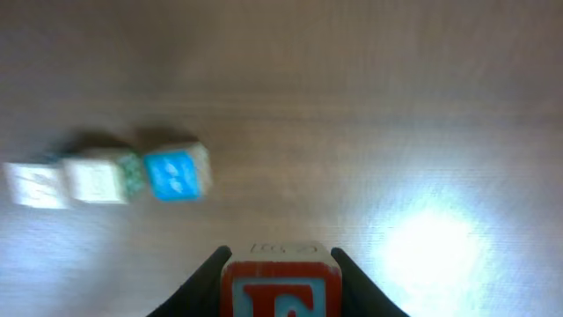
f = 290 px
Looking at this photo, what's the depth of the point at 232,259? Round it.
7 cm
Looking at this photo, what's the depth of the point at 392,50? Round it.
22 cm
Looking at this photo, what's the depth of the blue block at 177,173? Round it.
21 cm
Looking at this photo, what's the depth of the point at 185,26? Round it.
23 cm
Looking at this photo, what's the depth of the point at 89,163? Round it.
22 cm
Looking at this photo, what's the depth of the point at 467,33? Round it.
22 cm
